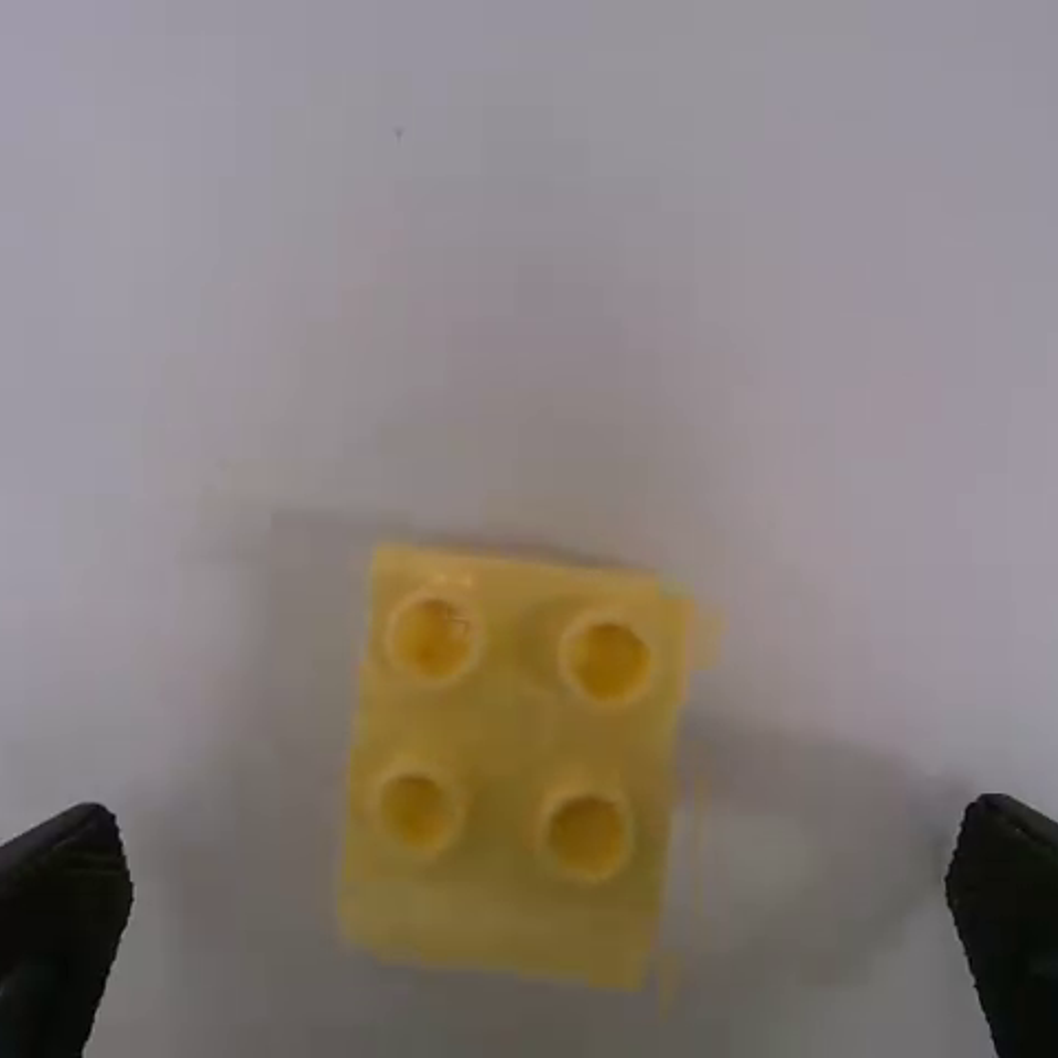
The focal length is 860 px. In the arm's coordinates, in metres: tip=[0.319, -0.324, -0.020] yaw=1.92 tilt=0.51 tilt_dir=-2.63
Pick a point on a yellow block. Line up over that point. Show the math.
Yellow block: at (505, 768)
Spot straight below the gripper: (548, 824)
Error right in the image ≈ -0.003 m
Error up in the image ≈ 0.011 m
Image right, in the arm's axes = (cos(yaw), sin(yaw)) = (cos(1.92), sin(1.92)) = (-0.342, 0.940)
Image up, in the arm's axes = (-sin(yaw), cos(yaw)) = (-0.940, -0.342)
Move = error right × image right + error up × image up = -0.003 × (-0.342, 0.940) + 0.011 × (-0.940, -0.342) = (-0.009, -0.007) m
Goal = tip + move = (0.319, -0.324) + (-0.009, -0.007) = (0.310, -0.331) m
Distance to move = √((-0.009)² + (-0.007)²) = 0.011 m
Lined up to begin with (within 0.02 m)? 0.011 < 0.02, so yes
